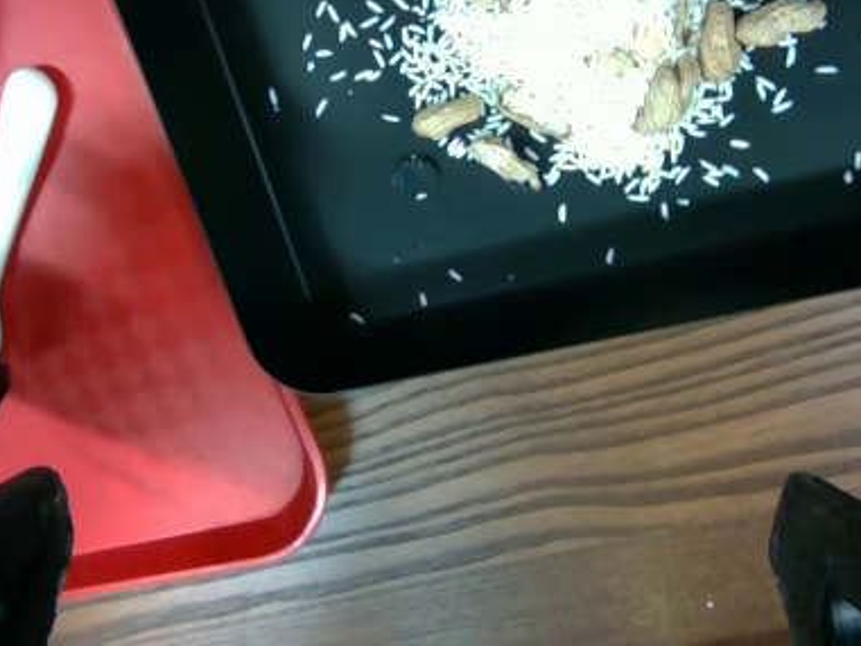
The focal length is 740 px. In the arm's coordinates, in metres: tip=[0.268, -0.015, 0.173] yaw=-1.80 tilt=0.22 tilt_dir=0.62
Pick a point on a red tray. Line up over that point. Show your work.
Red tray: at (148, 409)
Spot straight below the gripper: (505, 196)
Offset right in the image ≈ -0.154 m
Offset up in the image ≈ -0.106 m
Image right, in the arm's axes = (cos(yaw), sin(yaw)) = (cos(-1.80), sin(-1.80)) = (-0.227, -0.974)
Image up, in the arm's axes = (-sin(yaw), cos(yaw)) = (0.974, -0.227)
Move = offset right * image right + offset up * image up = -0.154 * (-0.227, -0.974) + (-0.106) * (0.974, -0.227) = (-0.068, 0.174) m
Target = tip + move = (0.268, -0.015) + (-0.068, 0.174) = (0.200, 0.159) m
Length of the move = sqrt((-0.068)^2 + 0.174^2) = 0.187 m
Lined up to begin with (within 0.02 m)? 0.187 >= 0.02, so no
